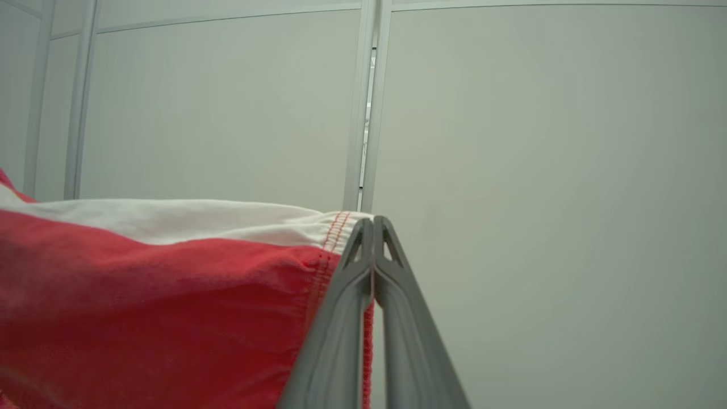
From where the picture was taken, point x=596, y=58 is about 0.622 m away.
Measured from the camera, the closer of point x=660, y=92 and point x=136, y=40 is point x=660, y=92.
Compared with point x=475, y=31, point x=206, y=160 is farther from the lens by 0.144 m.
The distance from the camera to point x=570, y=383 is 0.615 m.
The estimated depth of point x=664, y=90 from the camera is 0.588 m.
